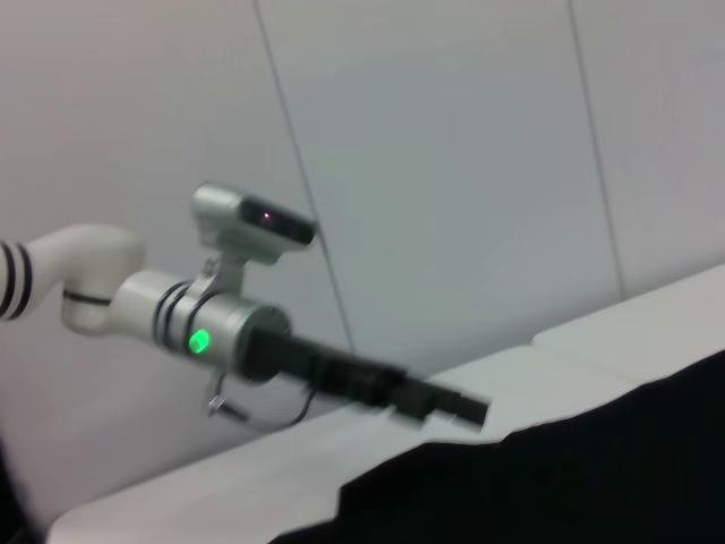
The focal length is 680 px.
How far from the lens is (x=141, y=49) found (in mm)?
730

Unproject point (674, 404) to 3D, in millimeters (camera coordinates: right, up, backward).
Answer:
(263, -112, -596)

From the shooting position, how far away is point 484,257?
2.886 ft

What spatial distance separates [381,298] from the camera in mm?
856

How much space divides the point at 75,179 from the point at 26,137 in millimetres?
61

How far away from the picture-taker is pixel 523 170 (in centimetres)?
87.0

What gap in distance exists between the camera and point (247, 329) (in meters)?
0.50

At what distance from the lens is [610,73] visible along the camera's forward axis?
34.37 inches

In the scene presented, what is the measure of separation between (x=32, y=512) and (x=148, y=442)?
0.14 m

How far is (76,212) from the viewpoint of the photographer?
0.74 m

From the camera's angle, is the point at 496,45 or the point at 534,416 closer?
the point at 534,416

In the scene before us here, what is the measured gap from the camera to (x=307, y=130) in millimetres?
792

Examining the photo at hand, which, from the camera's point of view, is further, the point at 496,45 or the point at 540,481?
the point at 496,45

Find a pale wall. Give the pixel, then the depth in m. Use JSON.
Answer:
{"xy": [453, 171], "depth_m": 0.847}

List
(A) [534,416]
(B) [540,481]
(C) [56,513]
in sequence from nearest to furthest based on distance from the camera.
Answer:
(B) [540,481]
(A) [534,416]
(C) [56,513]

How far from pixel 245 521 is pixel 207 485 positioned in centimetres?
10.8

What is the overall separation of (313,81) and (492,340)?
0.40 meters

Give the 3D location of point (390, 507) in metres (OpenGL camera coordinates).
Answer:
(0.017, -0.186, -0.548)
